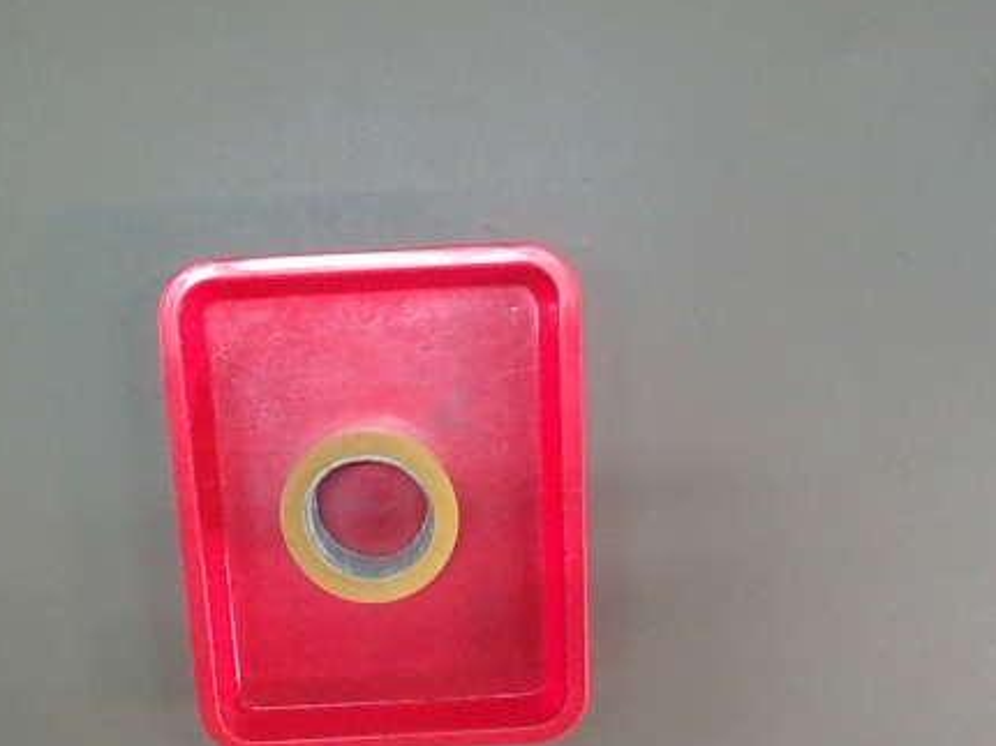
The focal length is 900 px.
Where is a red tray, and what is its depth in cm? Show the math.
Position in the image: (377, 428)
Edges: (179, 511), (583, 490)
Span in the image = sqrt((583 - 179)**2 + (511 - 490)**2) = 405 px
Physical span ~ 26.4 cm
Distance from the camera = focal length * physical span / span in the image = 900 * 26.4 / 405 = 58.7 cm
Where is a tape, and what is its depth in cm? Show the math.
Position in the image: (361, 578)
Edges: (280, 516), (458, 516)
Span in the image = 458 - 280 = 178 px
Physical span ~ 11.4 cm
Distance from the camera = focal length * physical span / span in the image = 900 * 11.4 / 178 = 57.6 cm
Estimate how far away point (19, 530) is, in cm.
61.1
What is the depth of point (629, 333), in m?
0.591
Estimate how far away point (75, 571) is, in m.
0.618
